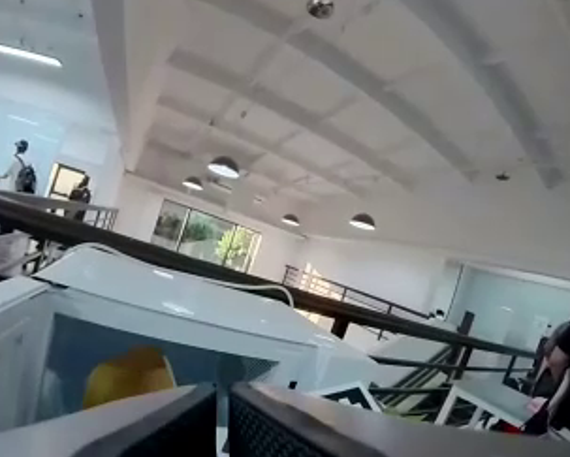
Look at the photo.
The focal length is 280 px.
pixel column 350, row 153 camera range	559 centimetres.
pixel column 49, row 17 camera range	296 centimetres.
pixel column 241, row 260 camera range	713 centimetres.
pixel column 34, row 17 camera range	287 centimetres.
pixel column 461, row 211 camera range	547 centimetres.
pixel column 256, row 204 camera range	728 centimetres.
